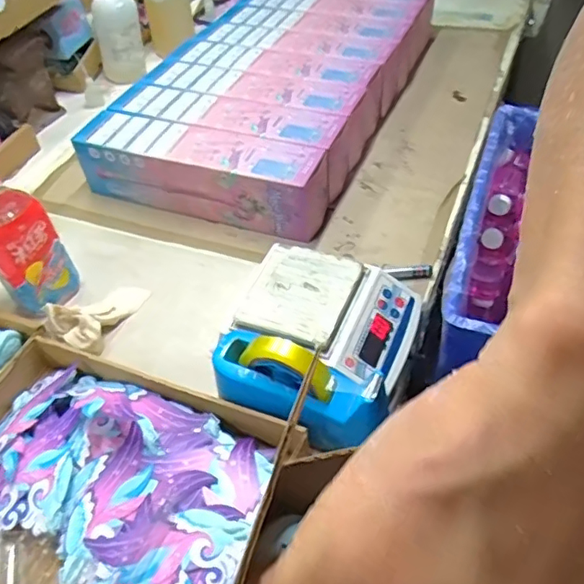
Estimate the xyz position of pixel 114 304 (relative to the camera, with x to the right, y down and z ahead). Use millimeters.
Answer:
(-254, 18, 825)

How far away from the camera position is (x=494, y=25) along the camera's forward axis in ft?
4.510

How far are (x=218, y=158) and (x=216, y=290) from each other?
19.9 cm

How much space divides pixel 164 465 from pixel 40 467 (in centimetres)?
14.1

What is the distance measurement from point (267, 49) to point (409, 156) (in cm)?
34.5

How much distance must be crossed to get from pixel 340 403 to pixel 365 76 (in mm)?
640

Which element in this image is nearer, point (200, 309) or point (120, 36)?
point (200, 309)

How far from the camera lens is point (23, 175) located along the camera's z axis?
1.039m

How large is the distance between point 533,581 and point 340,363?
1.833ft

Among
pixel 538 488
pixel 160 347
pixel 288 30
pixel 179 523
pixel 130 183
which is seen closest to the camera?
pixel 538 488

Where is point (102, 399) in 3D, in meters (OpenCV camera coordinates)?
(-0.219, 0.124, 0.665)

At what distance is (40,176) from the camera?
1035 mm

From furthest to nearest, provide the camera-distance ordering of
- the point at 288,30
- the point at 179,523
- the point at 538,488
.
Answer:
the point at 288,30 → the point at 179,523 → the point at 538,488

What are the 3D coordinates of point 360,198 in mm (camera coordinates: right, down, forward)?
(114, -156, 964)

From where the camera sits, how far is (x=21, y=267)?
0.767m

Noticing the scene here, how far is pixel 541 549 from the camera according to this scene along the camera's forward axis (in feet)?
0.415

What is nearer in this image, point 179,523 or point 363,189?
point 179,523

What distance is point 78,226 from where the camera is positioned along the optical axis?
94.0 centimetres

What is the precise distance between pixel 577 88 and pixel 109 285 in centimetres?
79.6

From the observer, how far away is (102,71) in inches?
50.91

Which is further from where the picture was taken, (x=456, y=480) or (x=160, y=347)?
(x=160, y=347)

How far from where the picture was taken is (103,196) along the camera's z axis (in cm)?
99.9

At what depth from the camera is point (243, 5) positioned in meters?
1.268
